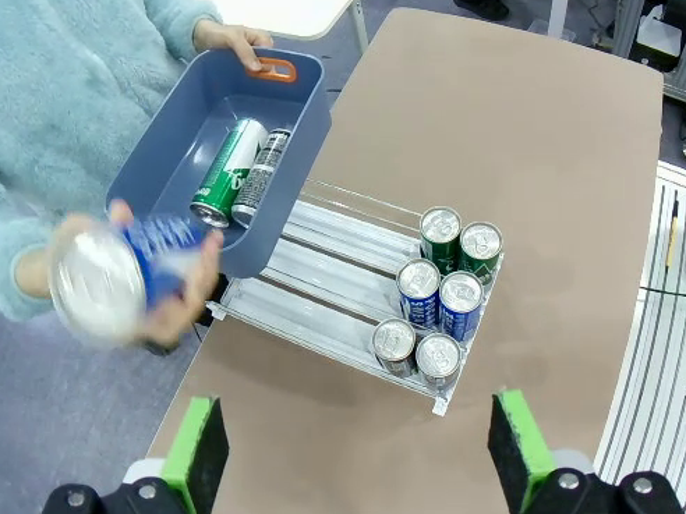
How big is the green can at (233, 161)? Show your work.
Actual span ≈ 13.6 cm
Endpoints: (206, 221), (252, 120)
Span in pixels = √((252 − 206)² + (221 − 120)²) = 111 px
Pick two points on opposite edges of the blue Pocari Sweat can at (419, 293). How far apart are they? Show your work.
Actual span ≈ 4.2 cm
Endpoints: (400, 293), (437, 293)
Span in pixels = 437 − 400 = 37 px
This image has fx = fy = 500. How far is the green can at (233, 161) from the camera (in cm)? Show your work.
Depth = focal length × actual span ÷ span in pixels = 500 × 13.6 ÷ 111 = 61.3 cm
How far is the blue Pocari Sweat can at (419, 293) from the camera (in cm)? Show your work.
Depth = focal length × actual span ÷ span in pixels = 500 × 4.2 ÷ 37 = 56.8 cm
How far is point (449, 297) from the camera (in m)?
0.568
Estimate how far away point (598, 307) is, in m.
0.677
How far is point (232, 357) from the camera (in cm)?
72.5
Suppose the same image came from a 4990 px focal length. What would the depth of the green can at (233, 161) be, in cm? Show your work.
Depth = focal length × actual span ÷ span in pixels = 4990 × 13.6 ÷ 111 = 611.4 cm
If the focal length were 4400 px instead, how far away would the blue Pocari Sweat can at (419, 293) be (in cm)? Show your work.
Depth = focal length × actual span ÷ span in pixels = 4400 × 4.2 ÷ 37 = 499.5 cm
